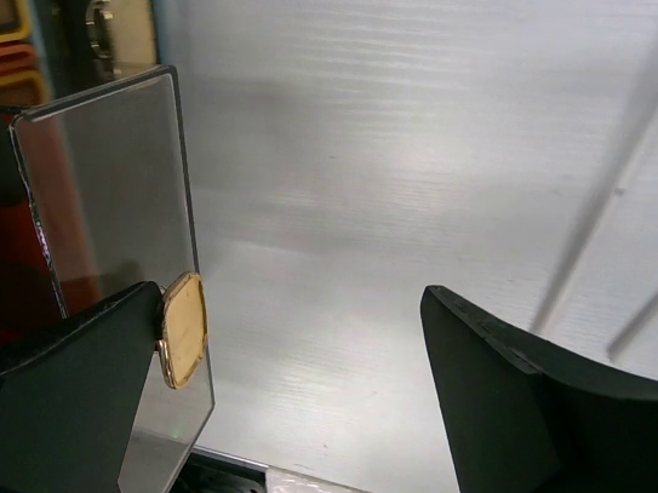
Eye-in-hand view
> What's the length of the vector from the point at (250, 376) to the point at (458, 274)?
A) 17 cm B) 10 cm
A
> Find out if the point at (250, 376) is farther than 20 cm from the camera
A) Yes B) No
A
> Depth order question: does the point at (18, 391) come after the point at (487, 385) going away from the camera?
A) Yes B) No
B
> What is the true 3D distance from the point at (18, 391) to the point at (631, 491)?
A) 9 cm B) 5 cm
A
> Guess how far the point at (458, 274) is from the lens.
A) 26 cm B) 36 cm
A
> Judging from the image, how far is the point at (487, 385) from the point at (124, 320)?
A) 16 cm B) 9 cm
B
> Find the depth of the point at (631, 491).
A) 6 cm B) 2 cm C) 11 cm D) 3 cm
A
